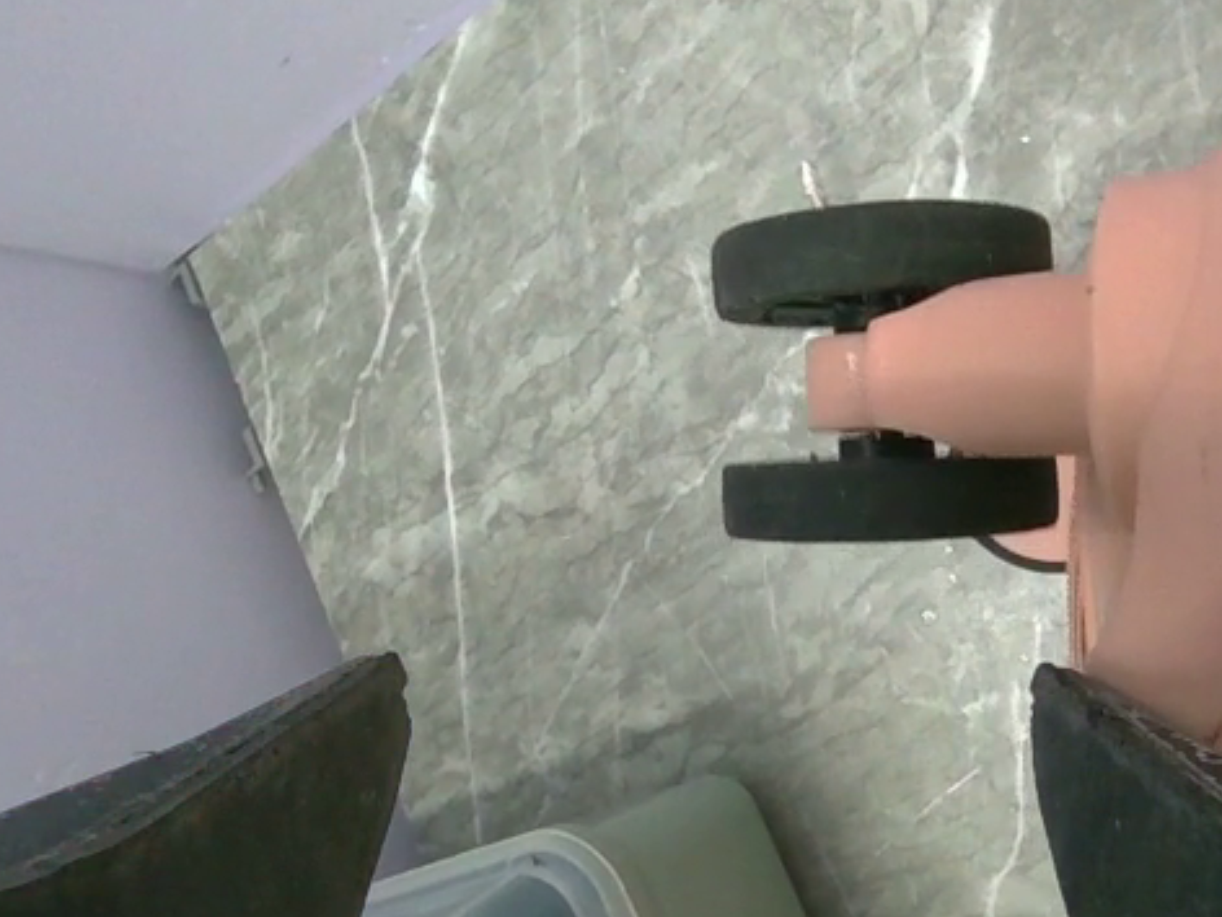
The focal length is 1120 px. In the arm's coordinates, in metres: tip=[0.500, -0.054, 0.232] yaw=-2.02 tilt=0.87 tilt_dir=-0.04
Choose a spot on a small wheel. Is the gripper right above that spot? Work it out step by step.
Small wheel: at (816, 270)
Going straight down, the gripper lands at: (1048, 541)
Offset right in the image ≈ 0.006 m (measured parallel to the ground, though from here the point appears left of the landing spot)
Offset up in the image ≈ 0.056 m
Image right, in the arm's axes = (cos(yaw), sin(yaw)) = (cos(-2.02), sin(-2.02)) = (-0.434, -0.901)
Image up, in the arm's axes = (-sin(yaw), cos(yaw)) = (0.901, -0.434)
Move = offset right × image right + offset up × image up = 0.006 × (-0.434, -0.901) + 0.056 × (0.901, -0.434) = (0.048, -0.030) m
Target = tip + move = (0.500, -0.054) + (0.048, -0.030) = (0.548, -0.084) m
Length of the move = √(0.048² + (-0.030)²) = 0.057 m
Lined up (within 0.02 m)? 0.057 ≥ 0.02, so no
